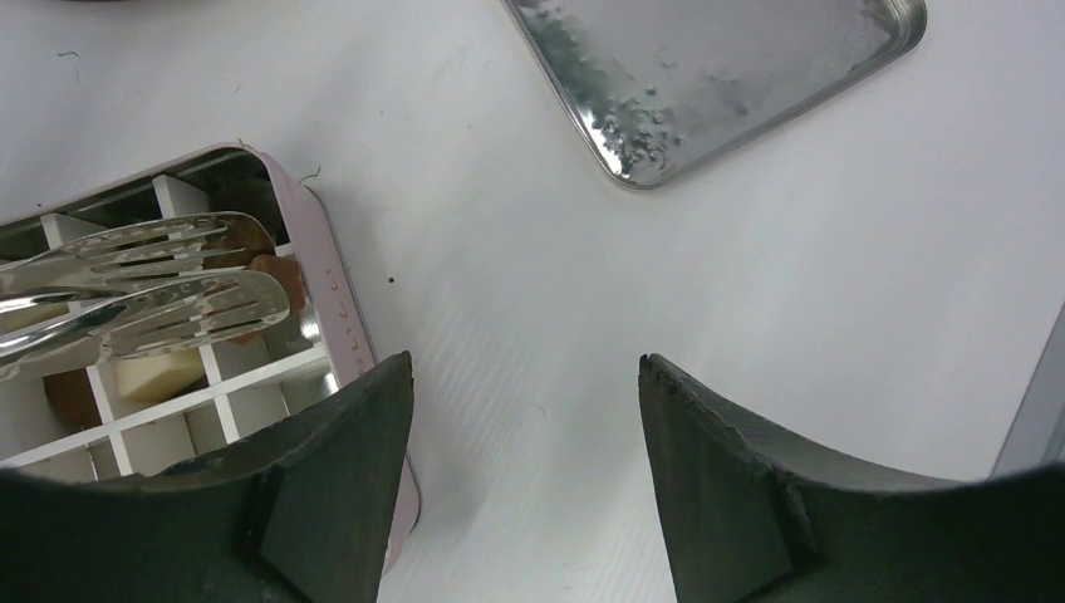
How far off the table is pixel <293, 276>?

5.7 cm.

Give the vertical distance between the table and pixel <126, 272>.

9.2 cm.

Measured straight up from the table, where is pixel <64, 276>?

9.5 cm.

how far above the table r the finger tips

11.3 cm.

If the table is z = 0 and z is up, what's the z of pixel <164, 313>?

8.9 cm.

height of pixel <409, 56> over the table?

0.0 cm.

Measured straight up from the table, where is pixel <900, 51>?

0.0 cm.

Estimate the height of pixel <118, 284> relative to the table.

9.1 cm.

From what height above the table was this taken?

26.3 cm.

